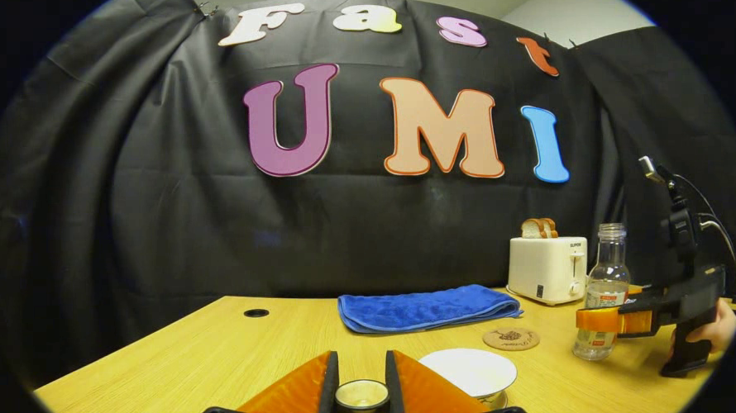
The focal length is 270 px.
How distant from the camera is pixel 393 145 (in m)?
0.673

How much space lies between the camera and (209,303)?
591 millimetres

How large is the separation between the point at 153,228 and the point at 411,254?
2.283ft

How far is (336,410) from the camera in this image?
0.080m

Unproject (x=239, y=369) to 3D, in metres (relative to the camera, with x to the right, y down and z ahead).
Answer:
(-0.163, 0.226, 0.242)

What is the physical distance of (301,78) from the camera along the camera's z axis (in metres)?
0.670

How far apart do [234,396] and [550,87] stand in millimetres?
1277

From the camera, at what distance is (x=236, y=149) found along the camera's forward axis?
66.2cm

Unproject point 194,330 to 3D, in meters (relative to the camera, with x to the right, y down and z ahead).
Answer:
(-0.314, 0.242, 0.351)

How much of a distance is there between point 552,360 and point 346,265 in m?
0.521

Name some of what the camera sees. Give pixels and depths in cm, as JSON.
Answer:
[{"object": "ringed knob", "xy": [361, 396], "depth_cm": 8.7}]

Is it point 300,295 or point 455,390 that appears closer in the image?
point 455,390

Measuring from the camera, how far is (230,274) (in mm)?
619

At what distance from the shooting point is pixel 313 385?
9.3 cm

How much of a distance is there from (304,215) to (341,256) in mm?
148

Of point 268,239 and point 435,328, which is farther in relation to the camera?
point 268,239

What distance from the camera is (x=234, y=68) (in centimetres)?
69.0
